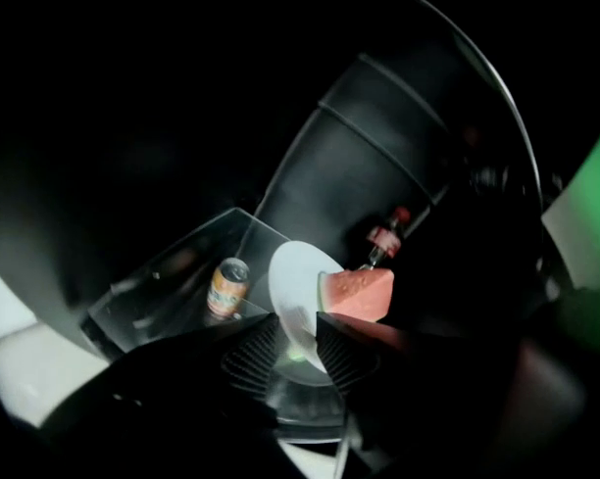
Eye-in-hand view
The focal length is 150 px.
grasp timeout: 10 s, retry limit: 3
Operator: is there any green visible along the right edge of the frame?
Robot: Yes, there is.
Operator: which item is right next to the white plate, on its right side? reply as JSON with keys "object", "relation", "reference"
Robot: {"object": "watermelon wedge", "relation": "next to", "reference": "white plate"}
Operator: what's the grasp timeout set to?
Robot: 10 s
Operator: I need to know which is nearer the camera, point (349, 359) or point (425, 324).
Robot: Point (349, 359).
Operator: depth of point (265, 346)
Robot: 80 mm.
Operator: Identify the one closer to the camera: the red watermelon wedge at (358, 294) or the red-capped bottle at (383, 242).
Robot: The red watermelon wedge.
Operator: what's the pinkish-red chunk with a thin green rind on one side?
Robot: It's a wedge of watermelon.
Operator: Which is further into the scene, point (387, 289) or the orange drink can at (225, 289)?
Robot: The orange drink can at (225, 289).
